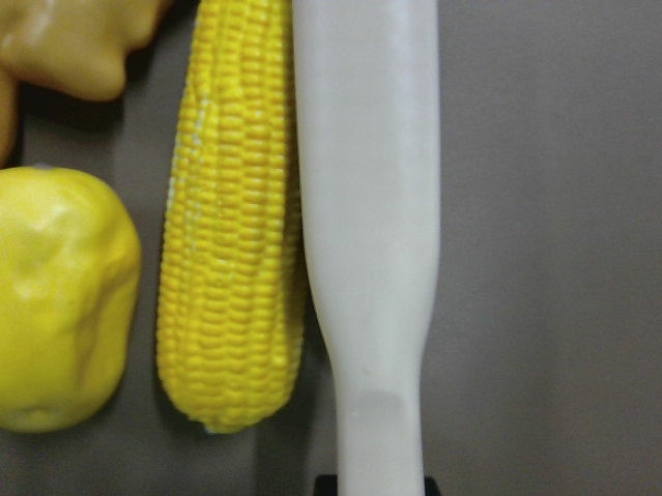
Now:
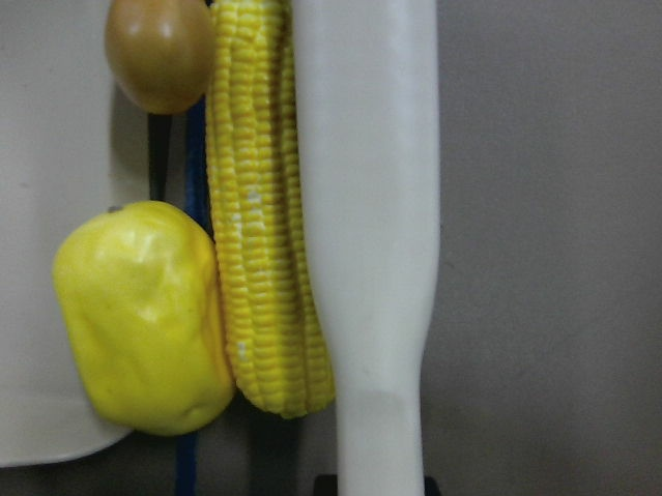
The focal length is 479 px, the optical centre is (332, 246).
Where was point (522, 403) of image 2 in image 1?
hidden
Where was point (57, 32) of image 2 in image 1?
out of view
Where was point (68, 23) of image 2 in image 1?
out of view
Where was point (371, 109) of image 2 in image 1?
moved
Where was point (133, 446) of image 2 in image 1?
out of view
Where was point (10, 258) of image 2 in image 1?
out of view
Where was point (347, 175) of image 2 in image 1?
moved
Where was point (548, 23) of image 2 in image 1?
out of view
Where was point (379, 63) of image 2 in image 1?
moved
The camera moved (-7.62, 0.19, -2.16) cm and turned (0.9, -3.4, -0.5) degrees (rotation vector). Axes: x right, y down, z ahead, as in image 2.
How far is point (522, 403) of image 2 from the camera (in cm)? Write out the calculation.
Match in image 1: hidden, so can't triangulate
Depth by eye ≈ 23.9 cm
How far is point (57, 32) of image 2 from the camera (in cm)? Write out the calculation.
Match in image 1: out of view, so can't triangulate
Depth by eye ≈ 19.7 cm
